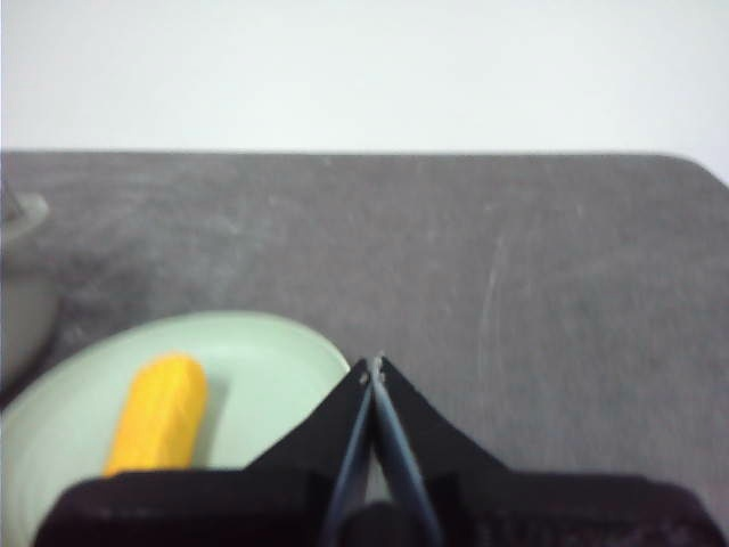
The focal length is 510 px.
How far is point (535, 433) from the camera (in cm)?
30.5
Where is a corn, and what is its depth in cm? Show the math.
Position in the image: (163, 411)
Edges: (122, 408), (198, 430)
Size in pixels = √((198 - 122)² + (430 - 408)²) = 79 px
Actual size ≈ 4.3 cm
Distance from the camera = focal length · actual size / size in pixels = 510 · 4.3 / 79 = 27.8 cm
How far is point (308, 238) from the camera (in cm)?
54.3
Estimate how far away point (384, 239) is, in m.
0.535
